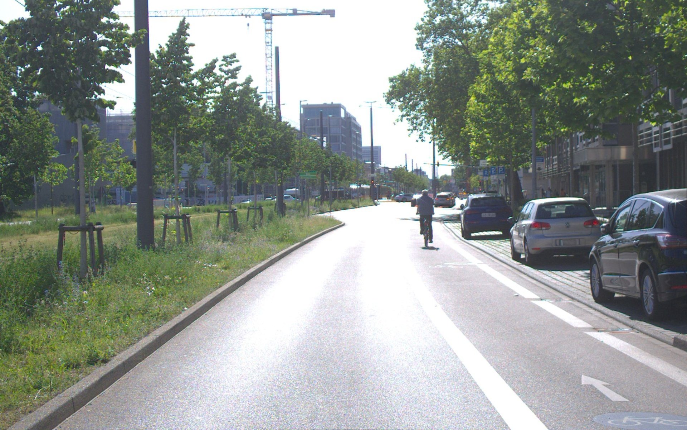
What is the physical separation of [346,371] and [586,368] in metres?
2.27

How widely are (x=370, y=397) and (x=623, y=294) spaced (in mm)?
9565

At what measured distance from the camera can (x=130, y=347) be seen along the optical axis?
1157 cm

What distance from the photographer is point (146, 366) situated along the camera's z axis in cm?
1117

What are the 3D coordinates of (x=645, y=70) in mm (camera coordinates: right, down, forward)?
(6967, -3191, 28050)

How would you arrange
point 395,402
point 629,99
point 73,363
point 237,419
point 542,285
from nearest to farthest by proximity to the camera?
point 237,419
point 395,402
point 73,363
point 542,285
point 629,99

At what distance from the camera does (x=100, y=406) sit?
9006 millimetres

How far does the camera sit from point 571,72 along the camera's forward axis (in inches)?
1201

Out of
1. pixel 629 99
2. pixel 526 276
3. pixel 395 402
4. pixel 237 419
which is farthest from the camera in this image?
pixel 629 99

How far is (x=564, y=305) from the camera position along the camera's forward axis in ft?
59.9

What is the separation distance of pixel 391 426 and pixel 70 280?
925 cm

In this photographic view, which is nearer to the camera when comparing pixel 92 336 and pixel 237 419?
pixel 237 419

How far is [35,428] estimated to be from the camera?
7618 mm

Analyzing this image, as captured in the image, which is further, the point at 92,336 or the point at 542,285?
the point at 542,285

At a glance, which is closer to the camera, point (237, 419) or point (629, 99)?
point (237, 419)

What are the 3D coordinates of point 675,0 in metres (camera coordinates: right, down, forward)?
(5.18, -3.24, 19.02)

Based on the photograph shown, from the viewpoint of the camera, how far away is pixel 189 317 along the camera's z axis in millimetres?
14474

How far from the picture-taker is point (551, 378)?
35.5 feet

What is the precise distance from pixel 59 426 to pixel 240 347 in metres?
4.83

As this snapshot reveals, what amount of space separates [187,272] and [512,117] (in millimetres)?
33473

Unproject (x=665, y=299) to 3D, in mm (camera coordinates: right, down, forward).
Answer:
(4100, 1113, 15500)

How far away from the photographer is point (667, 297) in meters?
15.5

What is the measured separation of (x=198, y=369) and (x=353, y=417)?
280 cm
